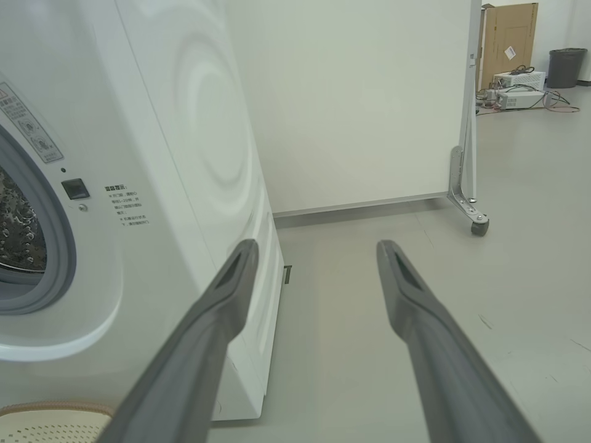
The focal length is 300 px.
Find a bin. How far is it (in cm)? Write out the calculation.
Position in the image: (564, 64)
Endpoints: (548, 65), (580, 70)
Apparent size = √((580 − 548)² + (70 − 65)²) = 32 px
True size ≈ 39.1 cm
Depth = focal length × true size ÷ apparent size = 300 × 39.1 ÷ 32 = 366.6 cm
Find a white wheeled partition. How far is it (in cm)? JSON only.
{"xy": [469, 154], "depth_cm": 107.0}
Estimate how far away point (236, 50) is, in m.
0.888
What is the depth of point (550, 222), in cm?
99.7
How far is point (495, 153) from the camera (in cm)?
169.4
